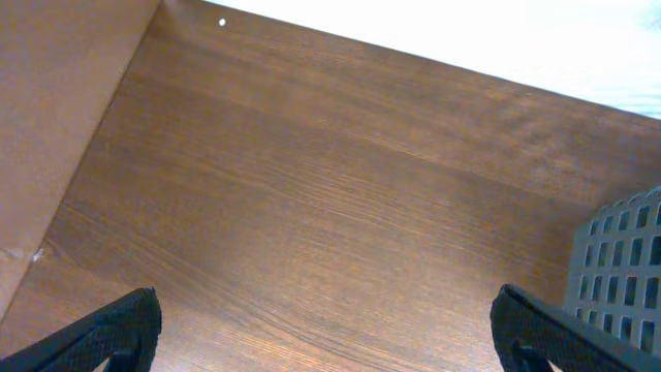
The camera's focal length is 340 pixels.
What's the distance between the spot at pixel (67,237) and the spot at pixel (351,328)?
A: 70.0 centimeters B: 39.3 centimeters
B
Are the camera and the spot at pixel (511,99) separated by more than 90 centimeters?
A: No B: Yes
A
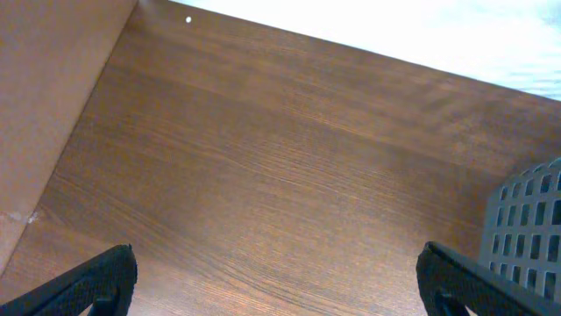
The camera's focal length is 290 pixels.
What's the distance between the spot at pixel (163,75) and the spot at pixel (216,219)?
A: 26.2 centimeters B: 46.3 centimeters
A
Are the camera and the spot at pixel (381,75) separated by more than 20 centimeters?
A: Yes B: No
A
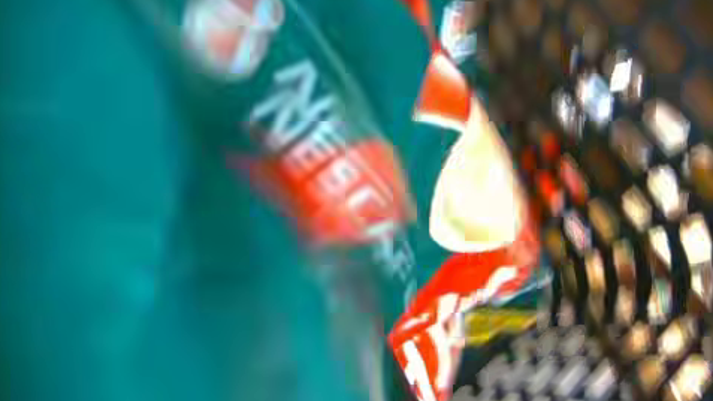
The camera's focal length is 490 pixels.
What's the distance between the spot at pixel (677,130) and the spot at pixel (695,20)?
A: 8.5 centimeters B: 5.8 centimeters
B
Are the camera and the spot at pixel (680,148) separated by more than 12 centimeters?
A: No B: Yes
B
